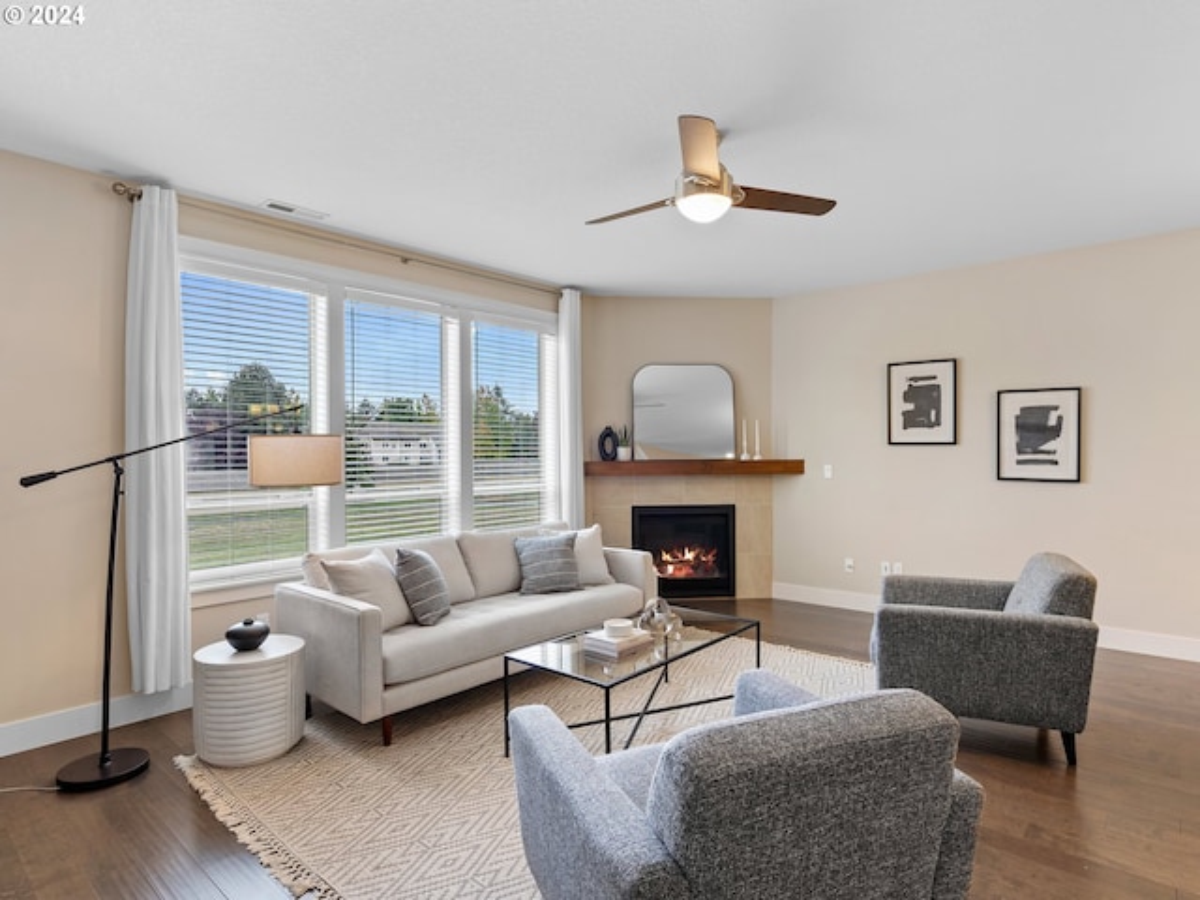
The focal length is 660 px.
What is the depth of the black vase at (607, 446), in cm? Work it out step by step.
Edges: (610, 426), (606, 461)
Physical size ≈ 31.7 cm
Size in pixels = √((610 − 606)² + (461 − 426)²) = 35 px
Depth = focal length × physical size ÷ size in pixels = 660 × 31.7 ÷ 35 = 597.8 cm
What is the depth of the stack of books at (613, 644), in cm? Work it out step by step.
Edges: (582, 639), (653, 642)
Physical size ≈ 33.0 cm
Size in pixels = √((653 − 582)² + (642 − 639)²) = 71 px
Depth = focal length × physical size ÷ size in pixels = 660 × 33.0 ÷ 71 = 306.8 cm
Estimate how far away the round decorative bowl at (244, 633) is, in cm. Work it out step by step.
Edges: (224, 634), (269, 634)
Physical size ≈ 19.8 cm
Size in pixels = 269 − 224 = 45 px
Depth = focal length × physical size ÷ size in pixels = 660 × 19.8 ÷ 45 = 290.4 cm
